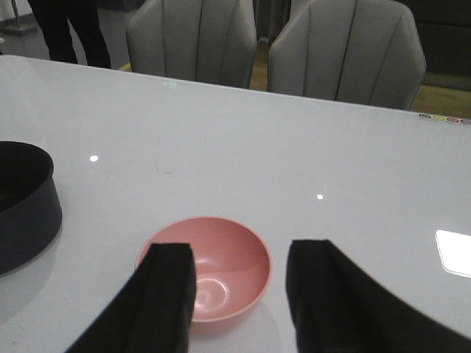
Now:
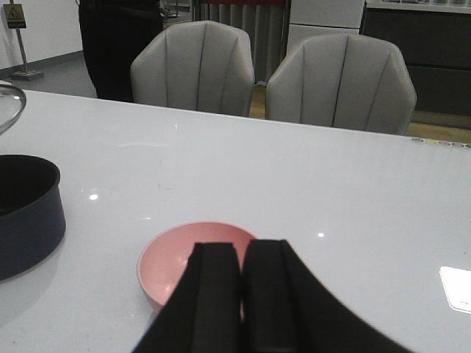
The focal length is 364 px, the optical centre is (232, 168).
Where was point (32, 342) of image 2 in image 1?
[32, 343]
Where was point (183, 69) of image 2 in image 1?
[181, 31]
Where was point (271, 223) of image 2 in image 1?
[272, 211]
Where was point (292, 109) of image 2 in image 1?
[296, 76]
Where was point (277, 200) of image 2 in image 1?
[278, 185]
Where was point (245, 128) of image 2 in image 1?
[246, 101]
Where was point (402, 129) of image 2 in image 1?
[409, 99]
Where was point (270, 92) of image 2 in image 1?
[273, 57]
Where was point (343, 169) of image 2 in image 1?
[348, 149]
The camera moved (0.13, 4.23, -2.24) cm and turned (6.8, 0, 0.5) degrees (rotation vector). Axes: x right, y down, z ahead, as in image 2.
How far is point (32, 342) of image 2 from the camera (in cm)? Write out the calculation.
Same point in image 1: (32, 343)
Lens distortion: small
With the camera's turn undone = (32, 343) rotated by (-6.8, 0, -0.5) degrees = (20, 402)
Shift in y = 402 - 342 = 60 px
Pixels from centre = 402 - 168 = 234 px
Depth = (focal length * move down - pixels from centre * move ahead) / shift = (364 * 4.23 - 234 * (-2.24)) / 60 = (1539.72 - (-524.16)) / 60 = 2063.88 / 60 = 34.4 cm
